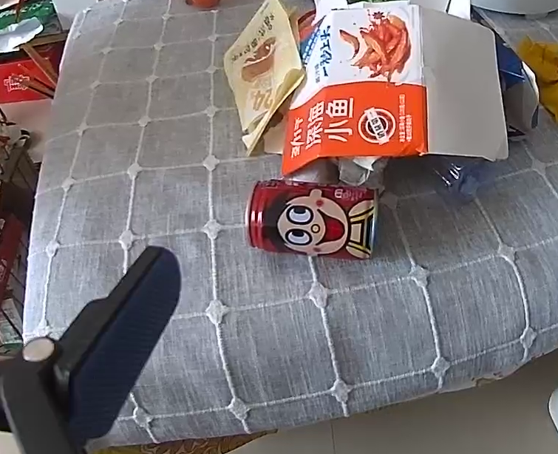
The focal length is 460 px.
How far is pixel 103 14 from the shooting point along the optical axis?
577 mm

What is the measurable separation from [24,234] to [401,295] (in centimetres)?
54.1

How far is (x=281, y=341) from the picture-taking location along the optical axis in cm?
29.4

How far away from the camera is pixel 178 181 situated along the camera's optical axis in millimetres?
381

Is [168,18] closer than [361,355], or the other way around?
[361,355]

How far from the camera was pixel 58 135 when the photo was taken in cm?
43.6

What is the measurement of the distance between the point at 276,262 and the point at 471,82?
0.190 m

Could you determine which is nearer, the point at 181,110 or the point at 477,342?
the point at 477,342

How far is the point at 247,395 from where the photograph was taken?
0.963 ft

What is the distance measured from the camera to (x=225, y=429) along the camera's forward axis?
0.301 m

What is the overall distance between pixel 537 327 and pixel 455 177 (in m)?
0.130

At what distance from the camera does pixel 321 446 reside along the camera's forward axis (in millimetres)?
532

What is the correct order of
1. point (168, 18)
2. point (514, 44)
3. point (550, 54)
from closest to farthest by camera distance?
point (550, 54) → point (514, 44) → point (168, 18)

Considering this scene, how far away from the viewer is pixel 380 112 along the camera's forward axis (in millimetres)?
286

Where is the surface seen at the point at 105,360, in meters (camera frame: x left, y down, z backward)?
(0.035, 0.028, -0.085)

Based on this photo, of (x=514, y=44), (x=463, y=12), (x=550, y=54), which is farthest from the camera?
(x=514, y=44)

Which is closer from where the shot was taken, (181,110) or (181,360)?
(181,360)

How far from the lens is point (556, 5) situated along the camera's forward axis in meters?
0.458

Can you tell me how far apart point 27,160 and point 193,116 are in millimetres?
339

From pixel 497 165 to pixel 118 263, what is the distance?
32.0 centimetres

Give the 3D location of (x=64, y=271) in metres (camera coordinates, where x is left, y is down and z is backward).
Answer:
(0.170, 0.043, -0.332)

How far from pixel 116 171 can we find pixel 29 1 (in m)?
0.666

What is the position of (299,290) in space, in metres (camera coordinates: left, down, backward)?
(-0.013, 0.044, -0.309)
